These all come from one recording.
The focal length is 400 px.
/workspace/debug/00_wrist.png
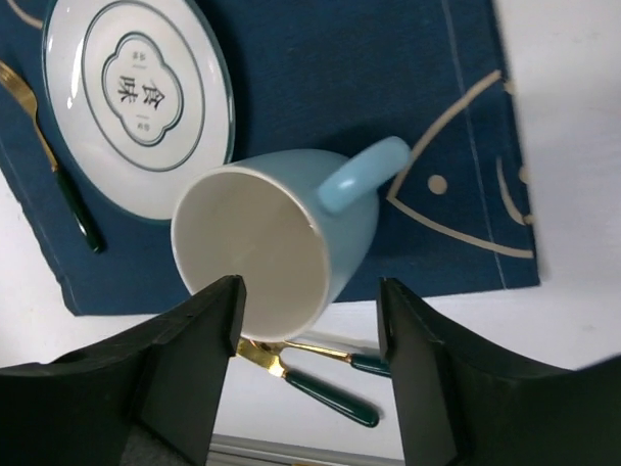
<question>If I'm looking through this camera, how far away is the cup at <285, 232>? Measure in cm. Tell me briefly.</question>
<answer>23.2 cm, roughly.</answer>
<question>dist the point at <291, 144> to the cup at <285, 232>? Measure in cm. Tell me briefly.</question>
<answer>About 6.2 cm.</answer>
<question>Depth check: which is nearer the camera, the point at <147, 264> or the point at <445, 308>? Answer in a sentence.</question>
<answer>Pretty sure it's the point at <445, 308>.</answer>
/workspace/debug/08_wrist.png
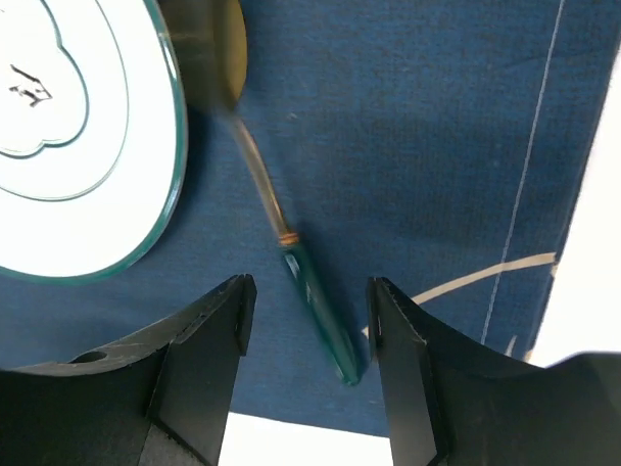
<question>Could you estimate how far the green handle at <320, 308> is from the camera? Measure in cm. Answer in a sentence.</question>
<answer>The green handle at <320, 308> sits about 18.5 cm away.</answer>
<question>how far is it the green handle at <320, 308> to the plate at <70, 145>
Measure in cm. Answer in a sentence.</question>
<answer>I get 13.5 cm.</answer>
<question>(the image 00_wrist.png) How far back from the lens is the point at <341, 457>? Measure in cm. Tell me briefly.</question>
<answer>35.0 cm, roughly.</answer>
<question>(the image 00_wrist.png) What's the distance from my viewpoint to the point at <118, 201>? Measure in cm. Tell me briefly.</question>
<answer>Depth: 33.3 cm.</answer>
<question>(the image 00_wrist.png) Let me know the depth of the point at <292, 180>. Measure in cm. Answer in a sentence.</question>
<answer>It's about 16.0 cm away.</answer>
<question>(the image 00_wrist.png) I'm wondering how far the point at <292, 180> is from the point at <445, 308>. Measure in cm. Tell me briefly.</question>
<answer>14.8 cm</answer>
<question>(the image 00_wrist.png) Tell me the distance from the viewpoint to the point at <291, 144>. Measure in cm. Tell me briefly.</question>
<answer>Close to 25.8 cm.</answer>
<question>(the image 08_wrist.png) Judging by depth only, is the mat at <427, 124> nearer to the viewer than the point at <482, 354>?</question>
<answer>no</answer>
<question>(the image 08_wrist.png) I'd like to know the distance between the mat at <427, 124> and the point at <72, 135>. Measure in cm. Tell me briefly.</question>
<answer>About 15.1 cm.</answer>
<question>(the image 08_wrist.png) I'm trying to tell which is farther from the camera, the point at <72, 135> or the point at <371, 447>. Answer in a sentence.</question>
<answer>The farther one is the point at <371, 447>.</answer>
